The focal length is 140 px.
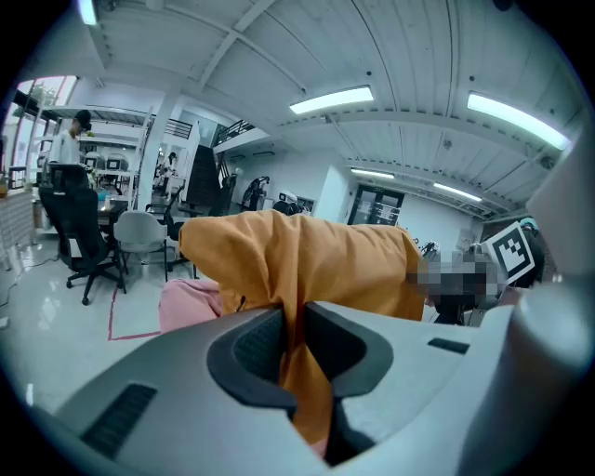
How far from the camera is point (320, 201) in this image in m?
3.755

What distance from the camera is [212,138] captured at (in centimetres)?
625.5

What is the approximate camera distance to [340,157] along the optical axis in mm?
3750

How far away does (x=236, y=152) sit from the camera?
5340mm

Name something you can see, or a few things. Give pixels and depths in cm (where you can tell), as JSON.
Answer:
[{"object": "pink seat", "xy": [188, 302], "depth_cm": 21.6}, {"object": "pillow", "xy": [316, 256]}]

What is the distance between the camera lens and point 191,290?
0.233m

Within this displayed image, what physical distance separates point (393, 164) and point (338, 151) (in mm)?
1533

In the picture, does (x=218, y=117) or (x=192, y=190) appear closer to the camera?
(x=192, y=190)

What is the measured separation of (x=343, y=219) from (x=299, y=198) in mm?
2259

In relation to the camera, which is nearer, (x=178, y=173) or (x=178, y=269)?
(x=178, y=269)

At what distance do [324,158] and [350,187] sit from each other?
70.52 inches

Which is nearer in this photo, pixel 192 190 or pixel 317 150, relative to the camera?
pixel 317 150

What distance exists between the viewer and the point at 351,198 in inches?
207.87

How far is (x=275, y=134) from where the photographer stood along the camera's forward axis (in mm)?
2942

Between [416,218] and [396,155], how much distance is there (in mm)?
2571

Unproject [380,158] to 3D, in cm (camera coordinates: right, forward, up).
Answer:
(221.3, 303.8, 201.2)

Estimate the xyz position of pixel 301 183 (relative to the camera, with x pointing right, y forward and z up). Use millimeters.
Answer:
(189, 4007, 1554)

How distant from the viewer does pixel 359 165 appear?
367.5 cm
